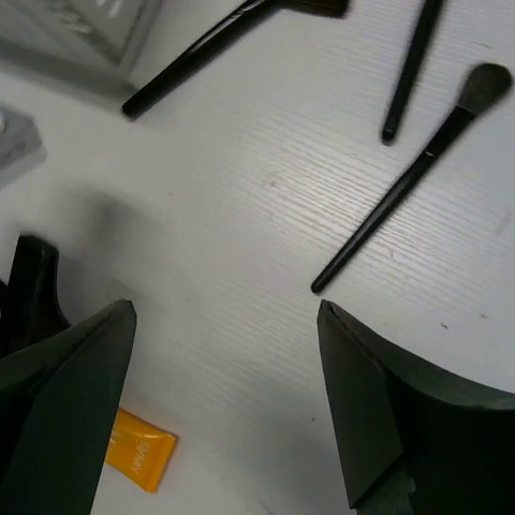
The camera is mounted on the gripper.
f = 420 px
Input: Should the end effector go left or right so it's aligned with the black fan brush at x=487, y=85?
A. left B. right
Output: B. right
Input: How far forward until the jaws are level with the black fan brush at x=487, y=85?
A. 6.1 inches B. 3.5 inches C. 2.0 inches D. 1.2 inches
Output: A. 6.1 inches
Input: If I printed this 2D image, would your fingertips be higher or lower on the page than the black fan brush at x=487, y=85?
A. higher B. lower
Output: B. lower
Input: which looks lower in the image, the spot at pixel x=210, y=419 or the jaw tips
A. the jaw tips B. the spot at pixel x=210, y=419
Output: B. the spot at pixel x=210, y=419
